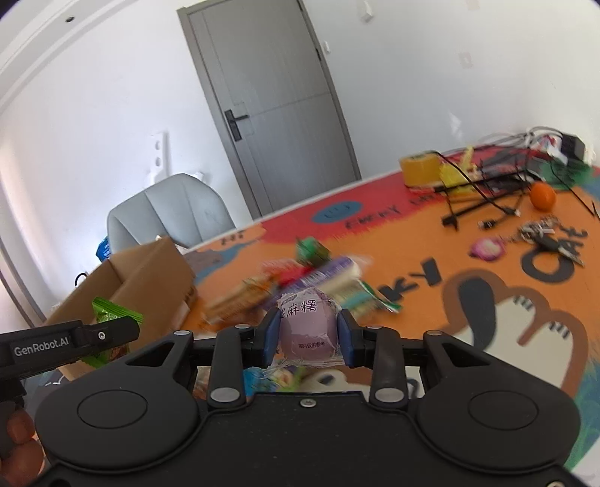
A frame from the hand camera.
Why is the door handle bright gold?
The door handle isn't gold; it's black.
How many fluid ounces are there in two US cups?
16 fluid ounces
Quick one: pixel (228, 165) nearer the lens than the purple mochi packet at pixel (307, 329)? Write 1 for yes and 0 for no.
0
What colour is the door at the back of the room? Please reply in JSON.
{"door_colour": "grey"}
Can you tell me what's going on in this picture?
A black robotic gripper holds a small wrapped packet above a colourful table scattered with snacks, cables and other small items, with a cardboard box and a chair nearby.
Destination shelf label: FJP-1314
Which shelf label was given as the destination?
The destination shelf label is FJP-1314.
